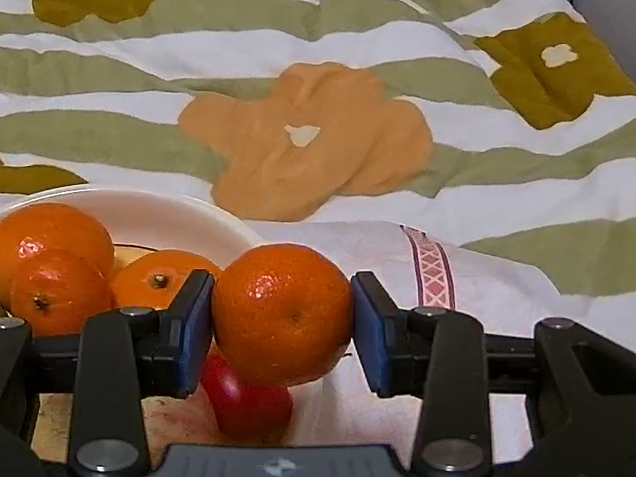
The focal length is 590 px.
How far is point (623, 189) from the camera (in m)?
0.50
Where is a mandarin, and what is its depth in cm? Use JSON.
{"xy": [279, 302], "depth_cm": 12.4}
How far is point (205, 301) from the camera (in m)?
0.13
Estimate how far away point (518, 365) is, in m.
0.09
